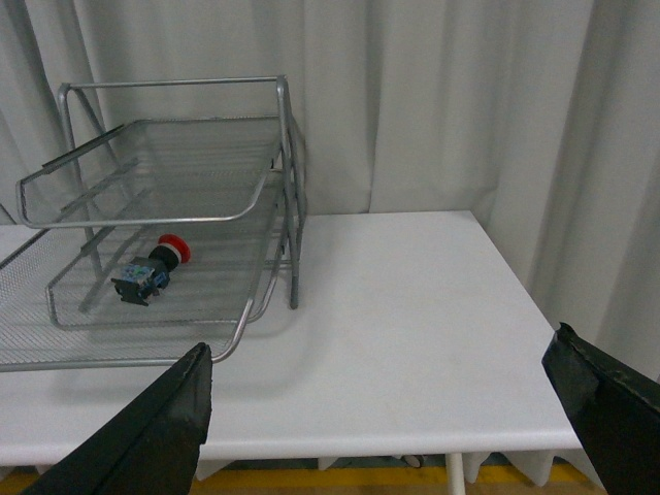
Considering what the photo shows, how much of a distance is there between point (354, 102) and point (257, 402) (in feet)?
1.530

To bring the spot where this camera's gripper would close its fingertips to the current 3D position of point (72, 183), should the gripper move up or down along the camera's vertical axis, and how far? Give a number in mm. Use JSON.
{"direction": "up", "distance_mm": 115}

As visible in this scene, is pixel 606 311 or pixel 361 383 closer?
pixel 361 383

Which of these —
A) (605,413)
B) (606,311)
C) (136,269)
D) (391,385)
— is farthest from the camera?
(606,311)

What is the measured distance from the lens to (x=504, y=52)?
61.9 centimetres

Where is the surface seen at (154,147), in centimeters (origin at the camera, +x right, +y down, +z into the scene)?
(-28.9, -17.2, 67.1)

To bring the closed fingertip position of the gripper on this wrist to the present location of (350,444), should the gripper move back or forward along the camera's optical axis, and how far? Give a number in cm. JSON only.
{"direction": "forward", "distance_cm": 26.9}

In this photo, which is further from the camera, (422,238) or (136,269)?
(422,238)

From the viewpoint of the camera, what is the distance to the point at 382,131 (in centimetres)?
67.2

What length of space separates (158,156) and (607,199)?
741 millimetres

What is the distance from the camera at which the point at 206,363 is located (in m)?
0.096

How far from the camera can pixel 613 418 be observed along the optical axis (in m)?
0.079

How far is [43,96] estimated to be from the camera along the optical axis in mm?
636

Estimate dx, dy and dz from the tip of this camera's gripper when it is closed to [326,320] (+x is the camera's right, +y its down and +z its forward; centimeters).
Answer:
(-1.3, 6.3, 41.7)

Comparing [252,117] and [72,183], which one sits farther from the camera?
[252,117]

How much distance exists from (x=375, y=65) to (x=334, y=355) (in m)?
0.441

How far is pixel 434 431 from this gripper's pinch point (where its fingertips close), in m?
0.324

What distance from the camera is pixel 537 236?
2.272 ft

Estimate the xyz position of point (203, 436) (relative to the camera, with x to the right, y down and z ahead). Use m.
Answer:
(-0.029, 0.042, 0.093)

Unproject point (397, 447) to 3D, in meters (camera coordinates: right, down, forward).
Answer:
(0.060, 0.174, 0.366)

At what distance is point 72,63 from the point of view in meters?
0.598

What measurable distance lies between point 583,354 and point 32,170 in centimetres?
84.5

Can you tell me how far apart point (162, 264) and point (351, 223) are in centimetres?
33.1

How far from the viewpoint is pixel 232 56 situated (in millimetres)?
599

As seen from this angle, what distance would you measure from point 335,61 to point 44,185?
0.426 meters

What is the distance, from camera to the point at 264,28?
1.891ft

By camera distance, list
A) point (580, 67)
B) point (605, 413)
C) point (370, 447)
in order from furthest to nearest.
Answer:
point (580, 67)
point (370, 447)
point (605, 413)
